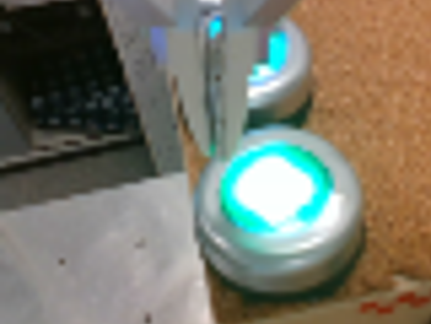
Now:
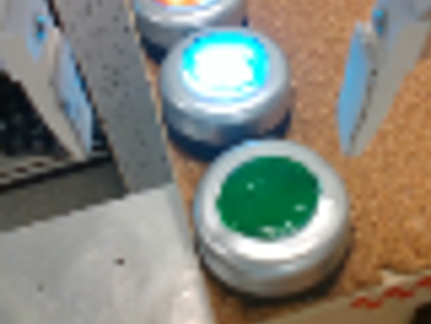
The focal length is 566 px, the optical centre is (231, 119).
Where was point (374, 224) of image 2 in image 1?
[390, 224]
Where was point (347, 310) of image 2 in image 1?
[354, 314]
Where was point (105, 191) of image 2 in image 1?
[136, 172]
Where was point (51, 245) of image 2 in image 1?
[74, 222]
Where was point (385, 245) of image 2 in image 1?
[399, 248]
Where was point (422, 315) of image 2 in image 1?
out of view
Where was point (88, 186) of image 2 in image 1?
[120, 166]
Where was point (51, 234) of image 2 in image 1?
[75, 212]
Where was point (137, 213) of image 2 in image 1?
[160, 196]
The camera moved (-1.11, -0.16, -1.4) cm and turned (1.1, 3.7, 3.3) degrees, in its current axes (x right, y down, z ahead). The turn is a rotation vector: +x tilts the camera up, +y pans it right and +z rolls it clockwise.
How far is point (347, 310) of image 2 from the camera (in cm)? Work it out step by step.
In image 1: (354, 314)
Lens distortion: small
Without the rotation = (354, 314) rotated by (-1.1, -3.7, -3.3) degrees = (328, 317)
Shift in x = 328 - 347 = -19 px
Pixels from centre = 328 - 231 = 97 px
Depth = (focal length × move right - pixels from centre × move ahead) / shift = (566 × (-1.11) - 97 × (-1.4)) / (-19) = (-628.26 - (-135.8)) / (-19) = -492.46 / (-19) = 25.9 cm
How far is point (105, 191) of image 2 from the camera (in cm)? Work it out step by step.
In image 1: (136, 172)
Lens distortion: small
Without the rotation = (136, 172) rotated by (-1.1, -3.7, -3.3) degrees = (101, 190)
Shift in x = 101 - 105 = -4 px, too small to triangulate
Depth ≈ 176.0 cm
